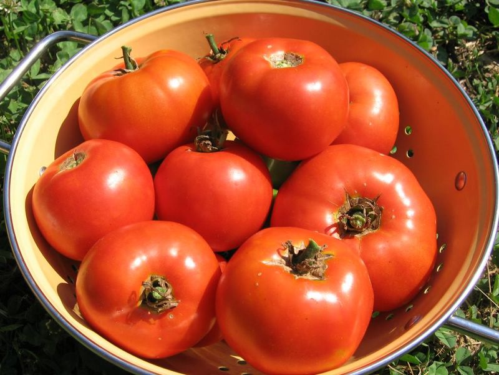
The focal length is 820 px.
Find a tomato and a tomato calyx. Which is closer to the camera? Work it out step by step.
Tomato: at (367, 215), depth ≈ 44.2 cm
Tomato calyx: at (305, 260), depth ≈ 38.8 cm
Compare the depths: 38.8 < 44.2
Answer: tomato calyx
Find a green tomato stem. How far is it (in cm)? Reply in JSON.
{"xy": [158, 294], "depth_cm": 39.1}
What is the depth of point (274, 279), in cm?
38.7
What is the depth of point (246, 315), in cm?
38.9
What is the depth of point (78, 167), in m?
0.437
